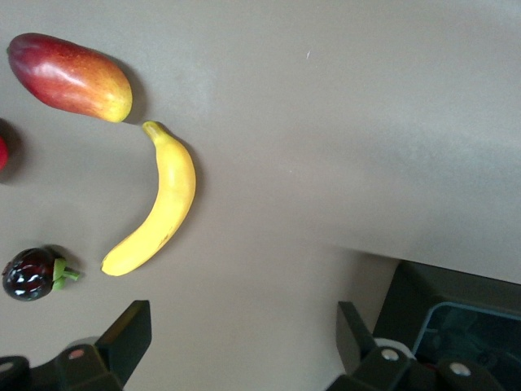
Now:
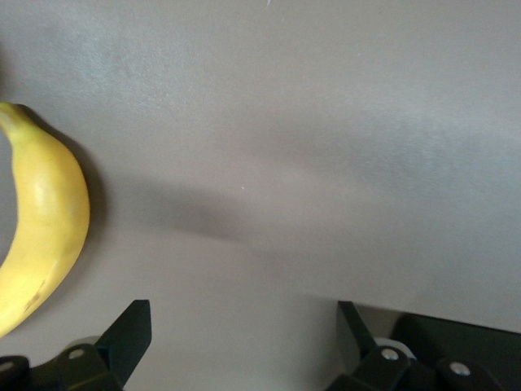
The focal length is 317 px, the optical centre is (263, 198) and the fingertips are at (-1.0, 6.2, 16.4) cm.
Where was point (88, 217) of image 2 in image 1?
[194, 190]
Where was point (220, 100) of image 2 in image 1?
[277, 116]
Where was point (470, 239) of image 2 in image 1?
[447, 206]
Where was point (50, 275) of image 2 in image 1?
[175, 223]
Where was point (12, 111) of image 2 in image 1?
[156, 125]
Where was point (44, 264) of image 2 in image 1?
[172, 217]
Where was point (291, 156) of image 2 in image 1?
[321, 151]
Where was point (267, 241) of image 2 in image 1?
[305, 208]
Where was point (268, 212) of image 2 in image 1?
[306, 188]
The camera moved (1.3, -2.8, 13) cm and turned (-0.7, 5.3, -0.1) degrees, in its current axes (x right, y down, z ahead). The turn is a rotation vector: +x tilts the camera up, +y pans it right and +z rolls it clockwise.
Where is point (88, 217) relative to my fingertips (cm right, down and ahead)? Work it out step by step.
Match in image 1: (194, 190)
Lens distortion: small
Corrected for the turn = (194, 190) rotated by (0.7, -5.3, 0.1) degrees = (163, 186)
Parallax in x = 163 - 88 = 75 px
Pixels from centre = 163 - 263 = -100 px
Depth = (focal length × move right - pixels from centre × move ahead) / parallax = (317 × 1.3 - (-100) × 13) / 75 = (412.1 - (-1300)) / 75 = 1712.1 / 75 = 22.8 cm
Right of the camera = (x - centre x) × depth / focal length = (88 - 263) × 22.8 / 317 = -12.6 cm
Down from the camera = (y - centre y) × depth / focal length = (217 - 198) × 22.8 / 317 = 1.4 cm
Offset = (right, down, depth) - fingertips = (-12.6, 1.4, 22.8) - (-1.0, 6.2, 16.4) = (-11.6, -4.8, 6.4) cm
Between the fingers? no
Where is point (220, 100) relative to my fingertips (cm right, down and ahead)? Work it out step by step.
Match in image 1: (277, 116)
Lens distortion: small
Corrected for the turn = (277, 116) rotated by (0.7, -5.3, 0.1) degrees = (248, 112)
Parallax in x = 248 - 220 = 28 px
Pixels from centre = 248 - 263 = -15 px
Depth = (focal length × move right - pixels from centre × move ahead) / parallax = (317 × 1.3 - (-15) × 13) / 28 = (412.1 - (-195)) / 28 = 607.1 / 28 = 21.7 cm
Right of the camera = (x - centre x) × depth / focal length = (220 - 263) × 21.7 / 317 = -2.9 cm
Down from the camera = (y - centre y) × depth / focal length = (100 - 198) × 21.7 / 317 = -6.7 cm
Offset = (right, down, depth) - fingertips = (-2.9, -6.7, 21.7) - (-1.0, 6.2, 16.4) = (-1.9, -12.9, 5.3) cm
Between the fingers? no
